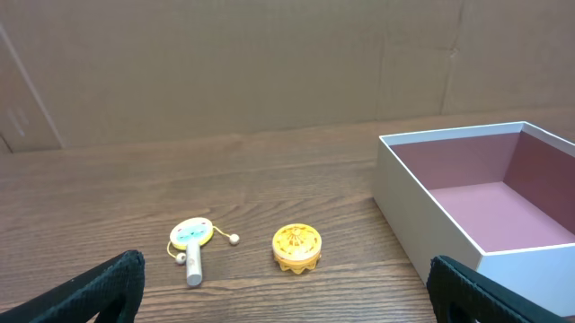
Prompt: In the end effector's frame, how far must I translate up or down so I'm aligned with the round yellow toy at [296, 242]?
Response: down by 13.7 centimetres

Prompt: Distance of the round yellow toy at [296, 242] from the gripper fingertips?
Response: 21.5 centimetres

